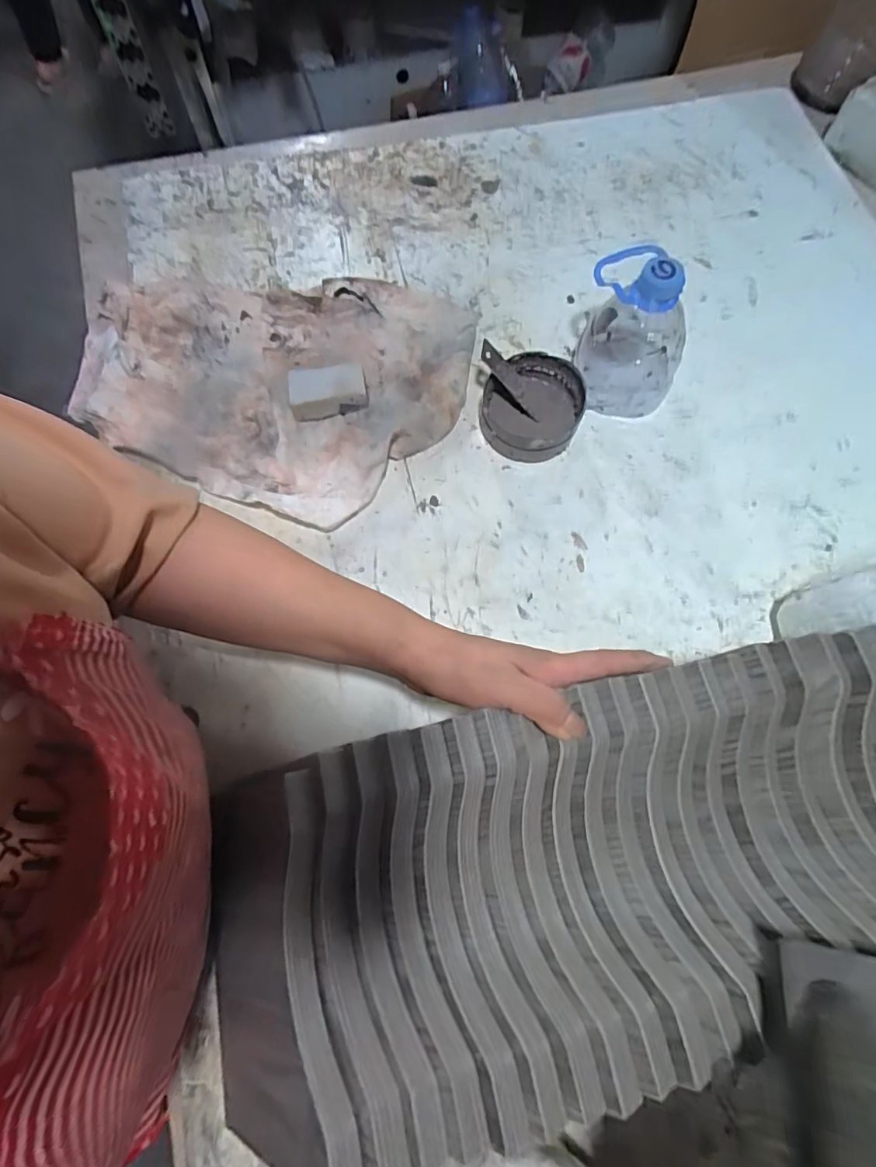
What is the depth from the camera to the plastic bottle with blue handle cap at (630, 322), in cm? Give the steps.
Opposite edges: (653, 245), (615, 417)
Physical span parallel to the image plane ≈ 15.6 cm
Span in the image = √((653 - 615)² + (417 - 245)²) = 176 px
Focal length ≈ 540 px
Depth = focal length × physical span / span in the image = 540 × 15.6 / 176 = 47.9 cm
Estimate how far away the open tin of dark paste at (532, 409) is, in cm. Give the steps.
Opposite edges: (532, 352), (532, 463)
Physical span parallel to the image plane ≈ 10.3 cm
Span in the image = 463 - 352 = 111 px
Depth = focal length × physical span / span in the image = 540 × 10.3 / 111 = 50.1 cm
